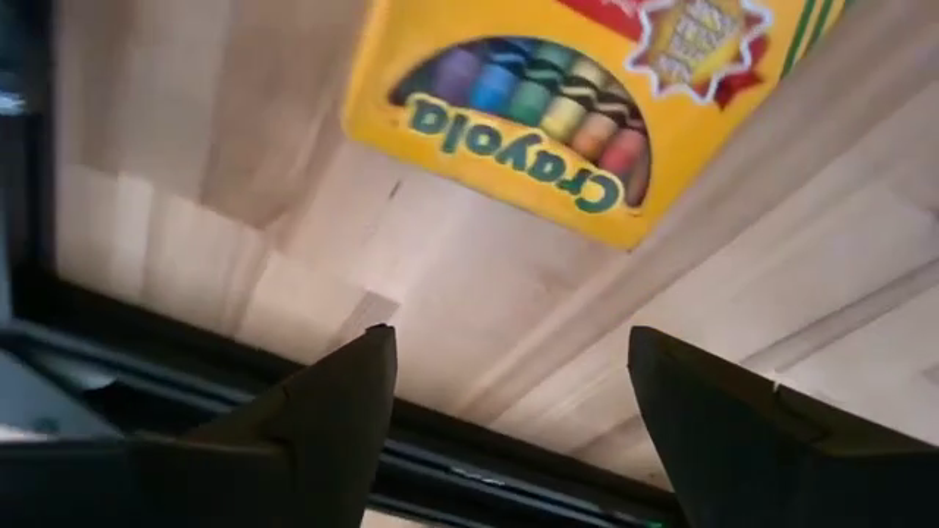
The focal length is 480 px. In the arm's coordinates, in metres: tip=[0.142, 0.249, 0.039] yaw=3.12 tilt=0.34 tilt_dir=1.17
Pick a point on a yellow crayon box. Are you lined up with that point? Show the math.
Yellow crayon box: at (568, 103)
Spot straight below the gripper: (526, 236)
Gap right in the image ~ 0.007 m
Gap up in the image ~ 0.051 m
Image right, in the arm's axes = (cos(yaw), sin(yaw)) = (cos(3.12), sin(3.12)) = (-1.000, 0.022)
Image up, in the arm's axes = (-sin(yaw), cos(yaw)) = (-0.022, -1.000)
Move = gap right * image right + gap up * image up = 0.007 * (-1.000, 0.022) + 0.051 * (-0.022, -1.000) = (-0.008, -0.051) m
New position = tip + move = (0.142, 0.249) + (-0.008, -0.051) = (0.134, 0.198) m
Length of the move = sqrt((-0.008)**2 + (-0.051)**2) = 0.052 m
Lined up (within 0.02 m)? 0.052 >= 0.02, so no
